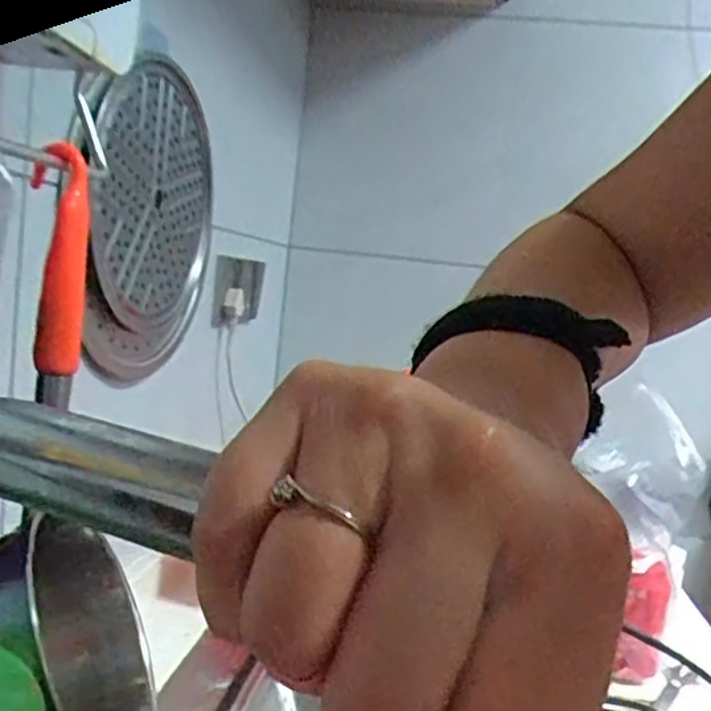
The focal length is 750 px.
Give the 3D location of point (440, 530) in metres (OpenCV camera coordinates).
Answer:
(0.014, 0.029, 0.124)

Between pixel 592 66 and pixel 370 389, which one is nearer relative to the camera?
pixel 370 389

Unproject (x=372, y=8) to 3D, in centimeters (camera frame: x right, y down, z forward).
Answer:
(1.5, -32.4, 70.0)

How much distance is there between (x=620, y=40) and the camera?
3.971 feet

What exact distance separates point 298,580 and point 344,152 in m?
0.924

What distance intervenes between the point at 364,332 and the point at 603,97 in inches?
22.64

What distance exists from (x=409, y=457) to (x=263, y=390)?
946 millimetres

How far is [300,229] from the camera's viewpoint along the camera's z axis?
40.00 inches

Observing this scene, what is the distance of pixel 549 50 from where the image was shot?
1.134 meters

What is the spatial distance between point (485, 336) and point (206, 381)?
0.698 m

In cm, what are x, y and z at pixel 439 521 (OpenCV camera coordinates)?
(1.4, 2.8, 12.4)

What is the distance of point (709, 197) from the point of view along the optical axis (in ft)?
1.062

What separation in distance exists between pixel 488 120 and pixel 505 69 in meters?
0.074

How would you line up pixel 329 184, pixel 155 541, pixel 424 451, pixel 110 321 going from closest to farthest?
1. pixel 424 451
2. pixel 155 541
3. pixel 110 321
4. pixel 329 184

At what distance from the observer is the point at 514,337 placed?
9.42 inches

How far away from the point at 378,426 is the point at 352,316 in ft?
3.130

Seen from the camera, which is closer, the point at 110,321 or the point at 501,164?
the point at 110,321

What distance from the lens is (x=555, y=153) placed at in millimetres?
1230

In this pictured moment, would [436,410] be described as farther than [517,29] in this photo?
No

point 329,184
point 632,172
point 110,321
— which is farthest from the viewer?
point 329,184

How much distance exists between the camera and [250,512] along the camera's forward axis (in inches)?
5.29

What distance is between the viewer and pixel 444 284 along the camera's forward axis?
1.183 m

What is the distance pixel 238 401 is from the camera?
1.011 meters
